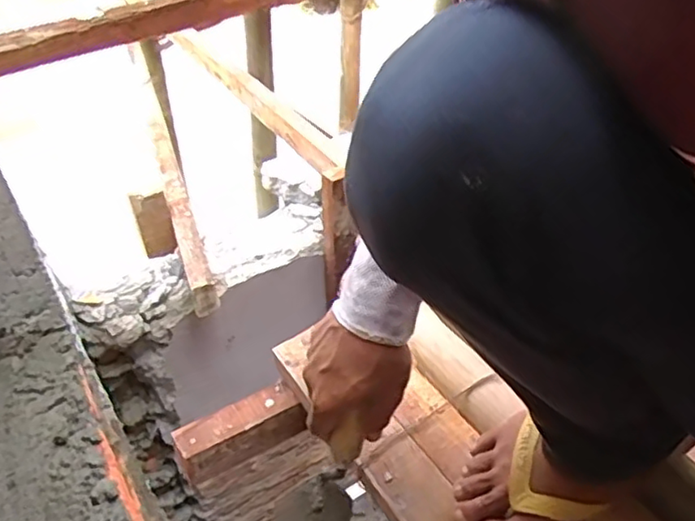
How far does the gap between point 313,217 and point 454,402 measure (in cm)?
64.1

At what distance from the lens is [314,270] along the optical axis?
1.234 meters

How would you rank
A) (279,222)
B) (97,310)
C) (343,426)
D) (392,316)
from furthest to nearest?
(279,222) → (97,310) → (343,426) → (392,316)

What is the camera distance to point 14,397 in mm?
692

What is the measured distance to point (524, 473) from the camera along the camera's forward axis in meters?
0.543

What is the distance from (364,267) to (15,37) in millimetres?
958

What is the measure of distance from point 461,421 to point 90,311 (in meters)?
0.681

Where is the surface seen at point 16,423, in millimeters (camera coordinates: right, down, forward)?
(-342, 168, 669)

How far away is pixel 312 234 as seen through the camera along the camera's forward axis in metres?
1.205

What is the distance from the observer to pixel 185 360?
1208 millimetres

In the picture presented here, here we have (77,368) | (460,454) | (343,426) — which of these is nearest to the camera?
(343,426)

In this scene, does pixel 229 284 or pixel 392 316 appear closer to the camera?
pixel 392 316

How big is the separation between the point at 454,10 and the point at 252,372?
44.58 inches

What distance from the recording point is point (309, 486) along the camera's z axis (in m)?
0.584

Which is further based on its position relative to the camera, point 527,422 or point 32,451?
point 32,451

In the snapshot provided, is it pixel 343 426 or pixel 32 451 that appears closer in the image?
pixel 343 426

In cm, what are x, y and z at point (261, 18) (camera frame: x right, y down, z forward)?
(-17.6, -49.8, 132.9)

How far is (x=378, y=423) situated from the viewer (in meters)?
0.529

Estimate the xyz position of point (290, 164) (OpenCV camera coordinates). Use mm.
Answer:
(-111, -187, 1254)

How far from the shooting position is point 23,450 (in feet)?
2.106

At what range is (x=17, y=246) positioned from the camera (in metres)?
0.686

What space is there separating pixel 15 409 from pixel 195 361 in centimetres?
54.7

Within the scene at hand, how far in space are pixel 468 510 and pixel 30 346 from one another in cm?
52.0
